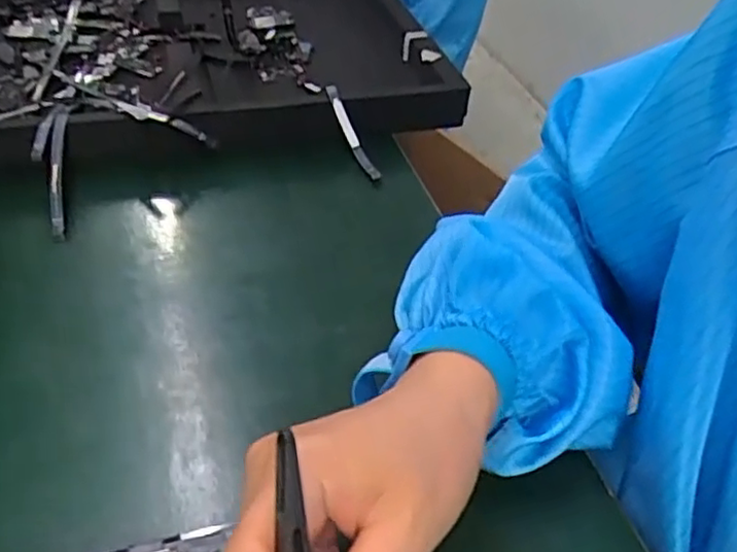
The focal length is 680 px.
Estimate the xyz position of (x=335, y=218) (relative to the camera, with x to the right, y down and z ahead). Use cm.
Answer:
(-2.3, -3.9, 46.4)

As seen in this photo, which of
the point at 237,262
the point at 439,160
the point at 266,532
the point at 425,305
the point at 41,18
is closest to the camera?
the point at 266,532

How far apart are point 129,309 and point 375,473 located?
219 millimetres

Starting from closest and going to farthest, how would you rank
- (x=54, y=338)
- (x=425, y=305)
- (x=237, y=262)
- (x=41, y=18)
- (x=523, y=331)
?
(x=523, y=331) → (x=425, y=305) → (x=54, y=338) → (x=237, y=262) → (x=41, y=18)

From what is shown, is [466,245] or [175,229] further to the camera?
[175,229]

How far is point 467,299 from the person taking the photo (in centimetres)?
31.0

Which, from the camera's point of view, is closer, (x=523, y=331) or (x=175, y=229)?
(x=523, y=331)

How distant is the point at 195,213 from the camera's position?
46.2 centimetres

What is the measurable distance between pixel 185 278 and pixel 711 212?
0.925 ft

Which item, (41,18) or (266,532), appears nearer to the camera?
(266,532)

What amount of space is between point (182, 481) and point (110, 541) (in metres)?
0.038

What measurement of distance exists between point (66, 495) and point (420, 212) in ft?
0.913

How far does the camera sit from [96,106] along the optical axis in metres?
0.485

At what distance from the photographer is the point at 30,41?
60.8 centimetres

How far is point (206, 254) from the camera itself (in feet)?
1.394

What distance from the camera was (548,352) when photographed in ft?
0.983

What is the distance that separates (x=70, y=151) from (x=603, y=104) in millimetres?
339

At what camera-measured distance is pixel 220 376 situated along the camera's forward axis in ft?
1.172

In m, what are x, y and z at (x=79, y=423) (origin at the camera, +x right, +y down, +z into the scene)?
(-0.142, 0.072, 0.336)

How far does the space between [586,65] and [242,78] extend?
1.969 metres

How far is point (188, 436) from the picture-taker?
0.330 meters

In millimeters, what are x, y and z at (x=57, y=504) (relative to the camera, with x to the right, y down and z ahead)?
(-138, 101, 303)

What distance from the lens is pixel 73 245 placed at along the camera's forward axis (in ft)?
1.407
